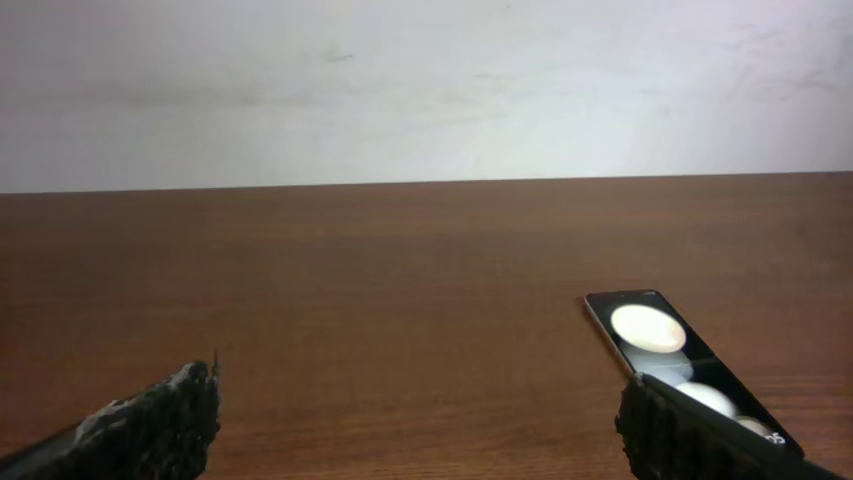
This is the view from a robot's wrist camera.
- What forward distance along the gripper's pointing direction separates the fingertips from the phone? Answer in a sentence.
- The axial distance from the jaws to the phone is 19.3 cm.
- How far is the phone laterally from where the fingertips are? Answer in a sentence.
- Centering the tool tip on the phone calls for a sideways translation of 18.3 cm right.
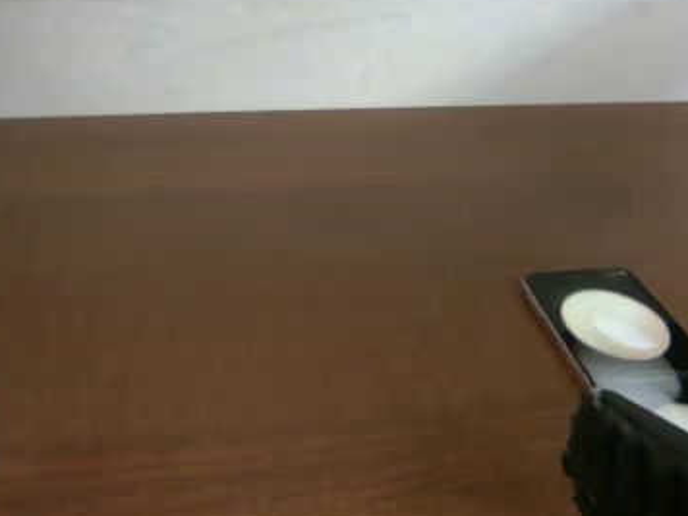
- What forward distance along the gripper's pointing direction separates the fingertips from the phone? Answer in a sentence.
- The axial distance from the jaws to the phone is 19.3 cm.
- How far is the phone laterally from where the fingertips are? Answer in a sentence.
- Centering the tool tip on the phone calls for a sideways translation of 18.5 cm right.
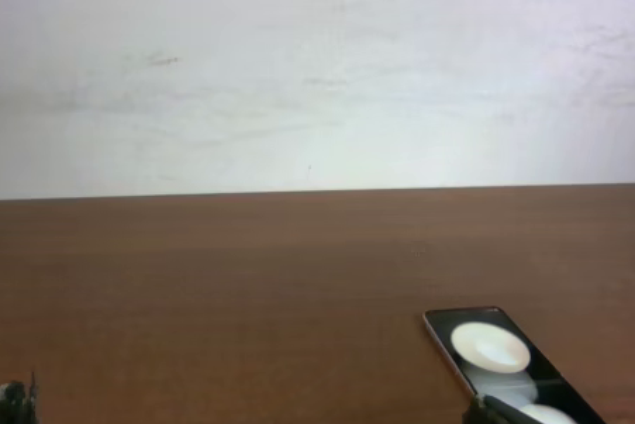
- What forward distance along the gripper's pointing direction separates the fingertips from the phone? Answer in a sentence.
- The axial distance from the jaws to the phone is 19.4 cm.
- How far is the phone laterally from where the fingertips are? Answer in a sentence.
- Centering the tool tip on the phone calls for a sideways translation of 18.3 cm right.
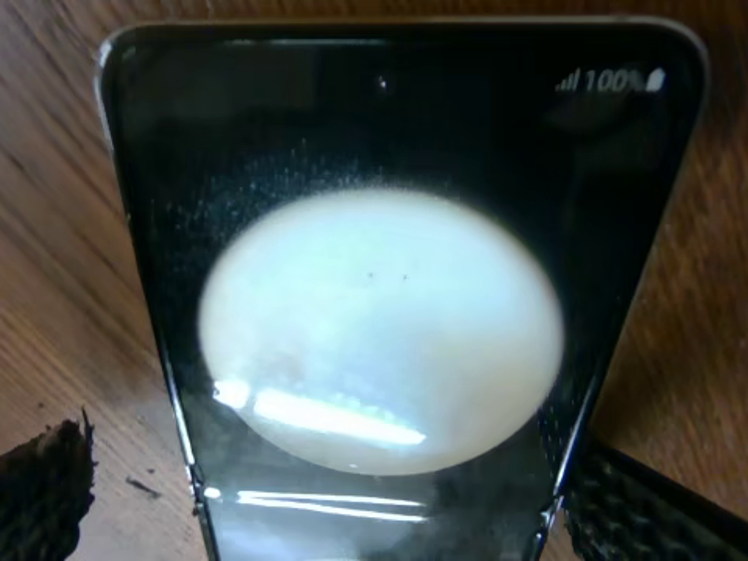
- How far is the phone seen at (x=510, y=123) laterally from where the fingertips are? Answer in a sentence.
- Centering the tool tip on the phone calls for a sideways translation of 2.2 cm right.
